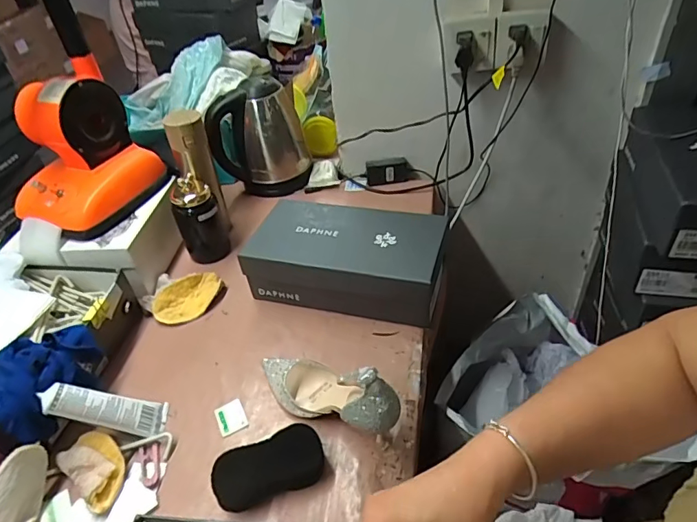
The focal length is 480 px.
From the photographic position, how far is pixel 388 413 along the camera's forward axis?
49.7 cm

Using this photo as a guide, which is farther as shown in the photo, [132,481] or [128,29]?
[128,29]

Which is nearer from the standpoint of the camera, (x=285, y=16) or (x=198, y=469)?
(x=198, y=469)

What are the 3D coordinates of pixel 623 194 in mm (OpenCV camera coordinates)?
(490, -119, 847)

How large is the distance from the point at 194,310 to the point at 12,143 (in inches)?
23.40

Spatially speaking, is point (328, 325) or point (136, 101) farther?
point (136, 101)

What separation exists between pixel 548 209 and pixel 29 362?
0.985 metres

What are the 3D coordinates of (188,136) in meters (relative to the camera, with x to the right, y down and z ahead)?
(-0.265, -0.207, 0.790)

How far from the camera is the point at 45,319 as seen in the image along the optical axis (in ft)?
2.325

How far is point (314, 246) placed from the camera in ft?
2.397

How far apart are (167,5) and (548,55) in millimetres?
875

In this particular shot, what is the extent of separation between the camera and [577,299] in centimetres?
119.9

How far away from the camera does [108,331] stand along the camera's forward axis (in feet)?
2.341

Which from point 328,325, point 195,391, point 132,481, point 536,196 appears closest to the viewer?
point 132,481

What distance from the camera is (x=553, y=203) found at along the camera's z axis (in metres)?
1.052

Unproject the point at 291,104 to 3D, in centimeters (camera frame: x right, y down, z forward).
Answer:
(-11.5, -31.3, 95.2)

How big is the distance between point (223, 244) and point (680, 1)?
86.4cm

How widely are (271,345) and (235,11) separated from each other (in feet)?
2.657

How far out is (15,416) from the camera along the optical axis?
53.8 cm

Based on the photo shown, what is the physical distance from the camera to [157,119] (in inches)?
39.47

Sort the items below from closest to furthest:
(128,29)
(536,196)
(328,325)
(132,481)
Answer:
1. (132,481)
2. (328,325)
3. (536,196)
4. (128,29)

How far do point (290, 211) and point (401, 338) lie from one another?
274mm

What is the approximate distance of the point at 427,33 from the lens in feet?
2.331
